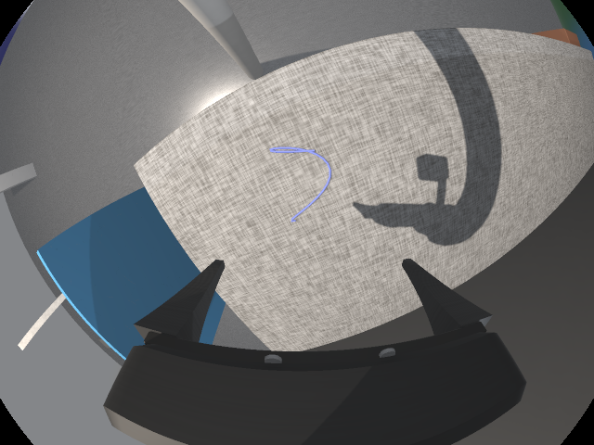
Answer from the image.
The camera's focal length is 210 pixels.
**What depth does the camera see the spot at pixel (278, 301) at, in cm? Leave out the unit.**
40.1

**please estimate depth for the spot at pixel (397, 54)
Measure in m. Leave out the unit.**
0.227

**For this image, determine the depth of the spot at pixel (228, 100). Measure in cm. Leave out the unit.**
25.8

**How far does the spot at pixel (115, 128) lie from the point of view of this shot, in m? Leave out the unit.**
1.010

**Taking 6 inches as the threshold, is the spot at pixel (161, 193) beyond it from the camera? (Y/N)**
Y

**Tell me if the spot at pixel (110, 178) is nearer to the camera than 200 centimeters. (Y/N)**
Y

